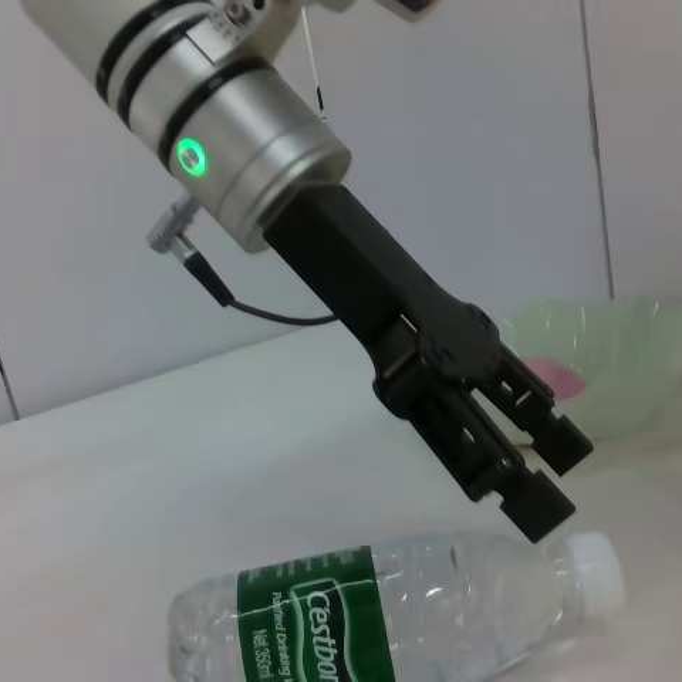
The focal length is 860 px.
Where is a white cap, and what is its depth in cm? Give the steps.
Location: (597, 567)
Opposite edges: (577, 579), (622, 568)
Size in pixels = √((622 - 577)² + (579 - 568)²) = 46 px
Physical size ≈ 1.8 cm
Depth = focal length × physical size / size in pixels = 860 × 1.8 / 46 = 33.7 cm
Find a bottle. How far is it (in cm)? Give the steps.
Location: (458, 607)
Opposite edges: (172, 607), (620, 607)
Size in pixels = 620 - 172 = 448 px
Physical size ≈ 17.8 cm
Depth = focal length × physical size / size in pixels = 860 × 17.8 / 448 = 34.2 cm
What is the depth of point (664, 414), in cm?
58.2
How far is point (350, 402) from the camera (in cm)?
72.8
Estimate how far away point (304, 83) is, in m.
0.972
